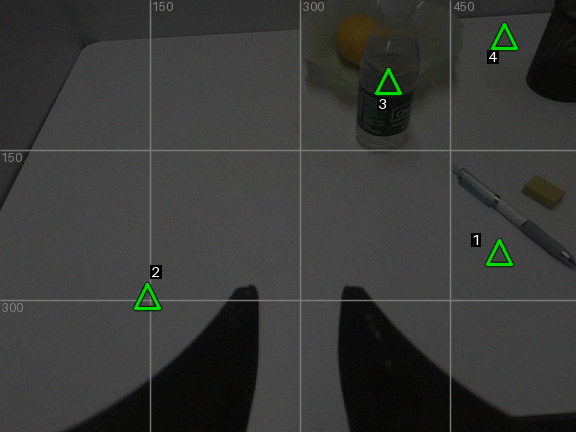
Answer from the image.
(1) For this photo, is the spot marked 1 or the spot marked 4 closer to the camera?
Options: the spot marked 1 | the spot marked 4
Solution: the spot marked 1
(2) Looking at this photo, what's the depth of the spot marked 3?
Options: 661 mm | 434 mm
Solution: 434 mm
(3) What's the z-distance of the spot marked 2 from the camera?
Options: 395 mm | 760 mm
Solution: 395 mm
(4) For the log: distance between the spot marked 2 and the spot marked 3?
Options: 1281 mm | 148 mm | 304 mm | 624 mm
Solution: 304 mm
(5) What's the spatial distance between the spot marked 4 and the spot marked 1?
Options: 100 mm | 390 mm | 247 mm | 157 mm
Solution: 390 mm
